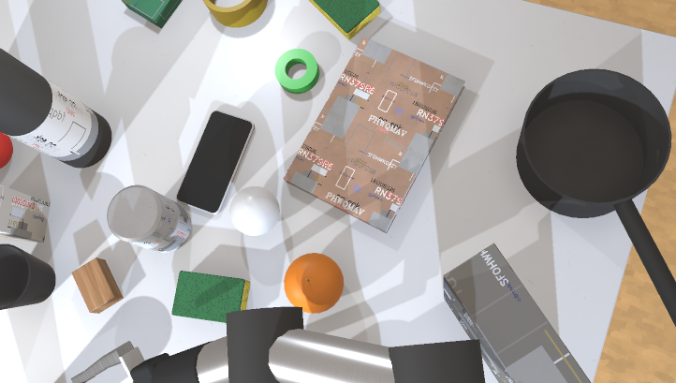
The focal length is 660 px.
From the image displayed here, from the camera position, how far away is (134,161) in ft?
3.19

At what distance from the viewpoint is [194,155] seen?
3.119 feet

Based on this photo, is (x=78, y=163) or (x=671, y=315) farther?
(x=78, y=163)

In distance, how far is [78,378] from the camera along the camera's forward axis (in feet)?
2.55

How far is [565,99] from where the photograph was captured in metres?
0.88

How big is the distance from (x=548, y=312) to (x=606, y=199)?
0.17 m

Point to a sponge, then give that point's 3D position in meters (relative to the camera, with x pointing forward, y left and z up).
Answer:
[343, 1], at (0.948, -0.007, 0.274)

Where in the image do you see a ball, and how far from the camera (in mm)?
(254, 211), 857 mm

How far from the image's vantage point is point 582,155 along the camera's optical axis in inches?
34.18

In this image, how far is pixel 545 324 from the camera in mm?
557

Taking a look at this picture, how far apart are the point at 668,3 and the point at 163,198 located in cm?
130.5

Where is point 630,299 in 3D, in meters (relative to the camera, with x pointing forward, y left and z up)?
(1.415, -0.632, -0.232)

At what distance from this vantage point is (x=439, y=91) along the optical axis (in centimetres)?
90.2

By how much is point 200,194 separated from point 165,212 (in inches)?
3.86

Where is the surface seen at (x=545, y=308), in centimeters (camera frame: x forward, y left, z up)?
(83.6, -26.4, -14.9)

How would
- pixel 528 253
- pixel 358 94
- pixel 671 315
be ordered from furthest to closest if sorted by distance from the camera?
pixel 358 94
pixel 528 253
pixel 671 315

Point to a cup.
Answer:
(10,278)

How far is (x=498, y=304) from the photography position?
56.7 centimetres

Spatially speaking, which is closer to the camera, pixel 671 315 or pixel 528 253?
pixel 671 315

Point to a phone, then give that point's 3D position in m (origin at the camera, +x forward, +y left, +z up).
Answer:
[215,162], at (0.943, 0.175, 0.042)
